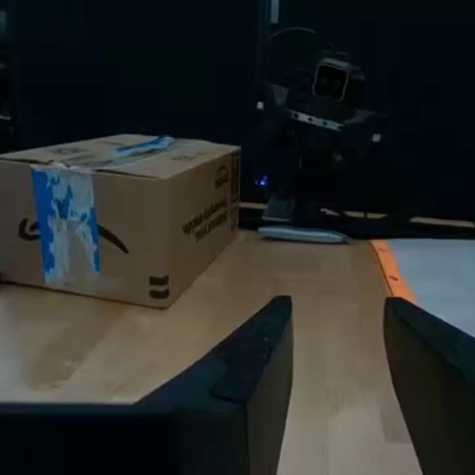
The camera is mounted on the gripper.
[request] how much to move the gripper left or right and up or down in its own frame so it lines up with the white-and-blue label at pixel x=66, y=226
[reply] 25.9 centimetres to the left and 8.4 centimetres down.
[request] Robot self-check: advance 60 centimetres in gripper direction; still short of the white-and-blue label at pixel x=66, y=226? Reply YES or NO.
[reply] NO.
